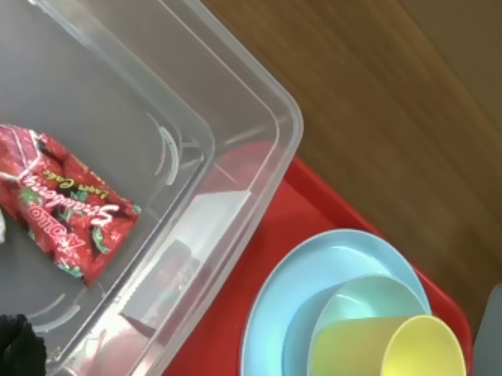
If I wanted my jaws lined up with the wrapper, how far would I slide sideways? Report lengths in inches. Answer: Left by 5.4 in
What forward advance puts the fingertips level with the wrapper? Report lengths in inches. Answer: 6.3 in
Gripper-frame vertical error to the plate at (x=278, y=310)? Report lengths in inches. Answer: Down by 6.7 in
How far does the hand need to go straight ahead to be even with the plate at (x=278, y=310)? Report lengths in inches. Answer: 7.7 in
